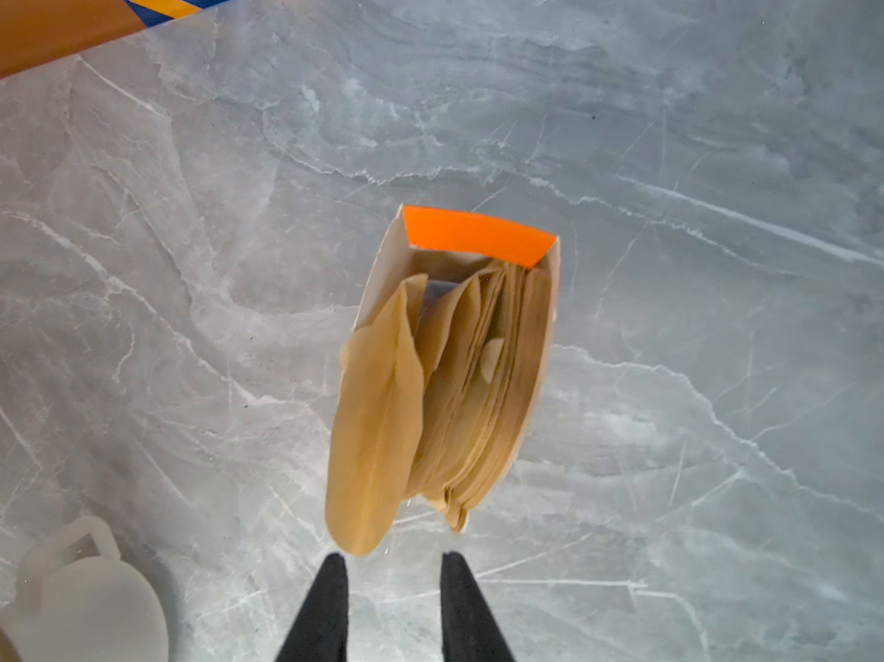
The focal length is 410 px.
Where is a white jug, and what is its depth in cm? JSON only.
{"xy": [82, 623], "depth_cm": 21.9}
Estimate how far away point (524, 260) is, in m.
0.143
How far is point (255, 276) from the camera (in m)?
0.285
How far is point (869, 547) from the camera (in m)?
0.194
